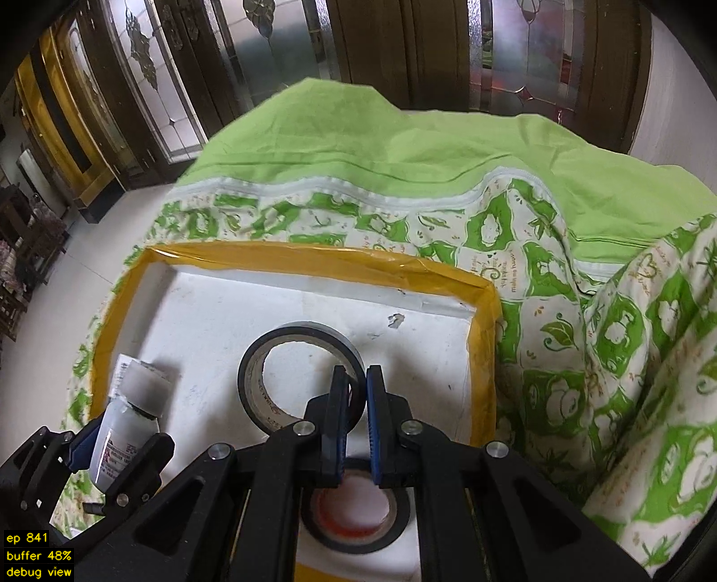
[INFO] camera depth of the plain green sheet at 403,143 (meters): 0.262
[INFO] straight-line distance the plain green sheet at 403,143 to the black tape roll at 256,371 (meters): 0.268
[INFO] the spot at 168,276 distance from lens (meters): 0.232
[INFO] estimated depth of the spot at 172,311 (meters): 0.218
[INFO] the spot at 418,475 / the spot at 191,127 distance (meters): 1.658
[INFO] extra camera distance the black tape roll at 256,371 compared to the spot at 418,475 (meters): 0.054
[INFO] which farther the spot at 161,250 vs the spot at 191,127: spot at 191,127
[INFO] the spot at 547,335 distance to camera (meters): 0.125
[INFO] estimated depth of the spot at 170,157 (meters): 1.275
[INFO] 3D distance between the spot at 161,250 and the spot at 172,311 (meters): 0.058
